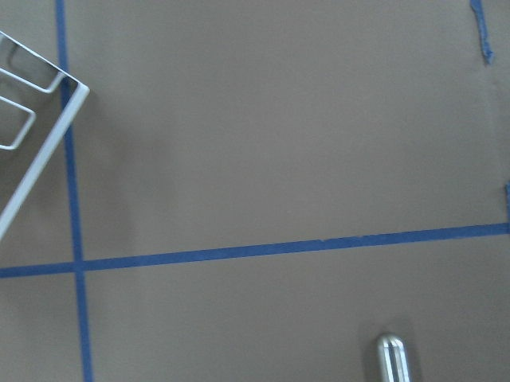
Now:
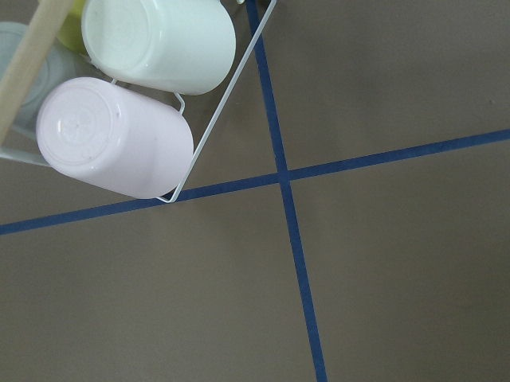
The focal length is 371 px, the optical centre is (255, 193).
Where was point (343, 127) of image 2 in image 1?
[140, 223]
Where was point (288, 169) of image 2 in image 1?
[84, 259]
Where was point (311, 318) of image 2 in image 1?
out of view
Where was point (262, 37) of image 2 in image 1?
[74, 126]
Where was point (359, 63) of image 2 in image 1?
[162, 160]
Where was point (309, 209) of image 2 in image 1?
[99, 302]
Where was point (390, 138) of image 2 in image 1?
[184, 238]
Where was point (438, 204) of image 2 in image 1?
[224, 311]
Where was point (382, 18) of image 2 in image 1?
[188, 117]
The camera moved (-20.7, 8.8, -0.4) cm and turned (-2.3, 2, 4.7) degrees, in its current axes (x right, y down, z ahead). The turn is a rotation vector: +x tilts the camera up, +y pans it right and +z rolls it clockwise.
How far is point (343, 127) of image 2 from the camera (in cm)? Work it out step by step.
In image 1: (140, 223)
Lens distortion: small
Corrected for the turn = (140, 223) rotated by (2.3, -2, -4.7) degrees = (128, 218)
Shift in x = 128 - 343 = -215 px
Pixels from centre = 128 - 255 = -127 px
Depth = (focal length · move right - pixels from centre · move ahead) / shift = (371 · (-20.7) - (-127) · (-0.4)) / (-215) = (-7679.7 - 50.8) / (-215) = -7730.5 / (-215) = 36.0 cm
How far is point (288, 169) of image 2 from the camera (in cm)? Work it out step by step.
In image 1: (84, 259)
Lens distortion: small
Corrected for the turn = (84, 259) rotated by (2.3, -2, -4.7) degrees = (75, 259)
Shift in x = 75 - 288 = -213 px
Pixels from centre = 75 - 255 = -180 px
Depth = (focal length · move right - pixels from centre · move ahead) / shift = (371 · (-20.7) - (-180) · (-0.4)) / (-213) = (-7679.7 - 72) / (-213) = -7751.7 / (-213) = 36.4 cm
